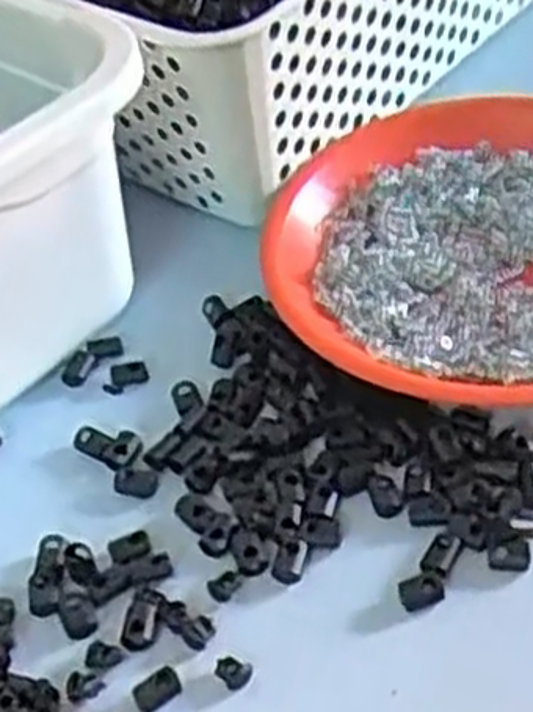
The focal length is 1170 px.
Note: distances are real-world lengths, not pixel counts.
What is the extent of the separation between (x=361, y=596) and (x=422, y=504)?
4.2 cm

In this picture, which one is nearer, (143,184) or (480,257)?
(480,257)

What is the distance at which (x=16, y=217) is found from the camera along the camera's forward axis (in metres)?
0.445

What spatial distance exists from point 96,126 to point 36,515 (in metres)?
0.148

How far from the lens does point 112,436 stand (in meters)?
0.462

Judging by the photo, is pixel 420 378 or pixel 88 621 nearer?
pixel 88 621

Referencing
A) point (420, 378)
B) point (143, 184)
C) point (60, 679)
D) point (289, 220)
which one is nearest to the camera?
point (60, 679)

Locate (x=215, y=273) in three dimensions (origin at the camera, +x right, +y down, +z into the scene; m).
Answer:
(-0.023, -0.037, 0.525)

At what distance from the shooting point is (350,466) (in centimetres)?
43.5

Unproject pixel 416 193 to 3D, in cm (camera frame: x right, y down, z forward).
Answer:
(6.9, -7.5, 53.1)

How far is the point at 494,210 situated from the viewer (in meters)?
0.519

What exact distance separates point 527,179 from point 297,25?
12.8cm

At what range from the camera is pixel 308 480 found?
1.420 ft

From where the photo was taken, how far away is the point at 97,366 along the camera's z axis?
493mm

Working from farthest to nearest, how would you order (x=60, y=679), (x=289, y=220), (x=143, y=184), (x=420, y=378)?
(x=143, y=184) > (x=289, y=220) > (x=420, y=378) > (x=60, y=679)

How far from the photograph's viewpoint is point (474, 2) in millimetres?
593

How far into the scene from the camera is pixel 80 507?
44.4cm

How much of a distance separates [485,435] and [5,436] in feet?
0.623

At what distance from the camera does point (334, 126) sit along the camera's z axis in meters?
0.546

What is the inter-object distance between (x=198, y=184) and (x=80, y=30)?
9.7cm

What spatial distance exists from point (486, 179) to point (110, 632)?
0.874 feet

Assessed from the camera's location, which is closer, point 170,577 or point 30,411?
point 170,577

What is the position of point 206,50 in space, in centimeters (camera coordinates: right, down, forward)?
(-2.4, -12.1, 46.4)
